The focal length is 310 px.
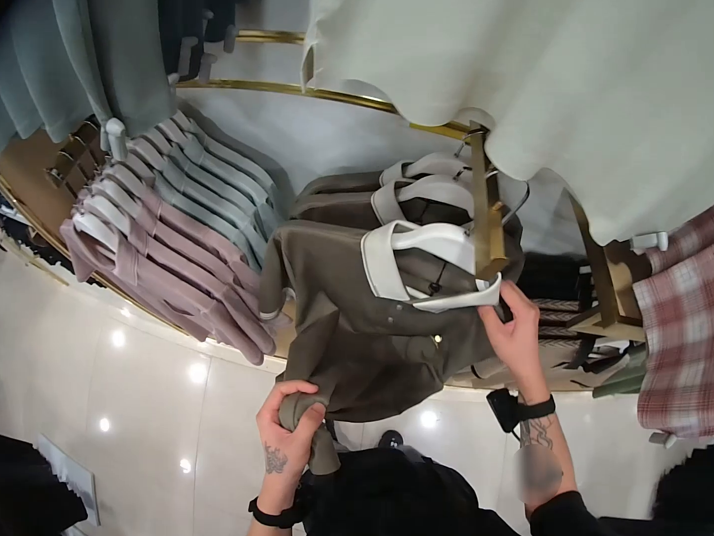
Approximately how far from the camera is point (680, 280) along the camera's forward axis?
215mm

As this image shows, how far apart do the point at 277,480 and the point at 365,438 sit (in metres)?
1.18

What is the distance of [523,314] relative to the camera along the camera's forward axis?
340 mm

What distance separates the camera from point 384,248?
0.36m

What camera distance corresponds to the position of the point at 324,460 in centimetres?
29.5

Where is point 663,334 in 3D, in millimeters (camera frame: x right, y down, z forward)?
(394, 89, 237)

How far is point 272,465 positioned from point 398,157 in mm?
548

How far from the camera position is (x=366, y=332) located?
60.0 cm

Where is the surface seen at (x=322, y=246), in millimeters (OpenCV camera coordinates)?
(-46, -29, 406)

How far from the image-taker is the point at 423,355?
561 millimetres

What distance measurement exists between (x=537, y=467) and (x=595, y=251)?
0.34 m

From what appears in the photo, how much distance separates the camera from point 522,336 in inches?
13.38

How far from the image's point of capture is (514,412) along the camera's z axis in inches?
14.43

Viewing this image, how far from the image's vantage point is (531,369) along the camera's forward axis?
1.105 ft

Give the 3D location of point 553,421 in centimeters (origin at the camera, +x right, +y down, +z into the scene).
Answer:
(26.2, 21.4, 31.6)
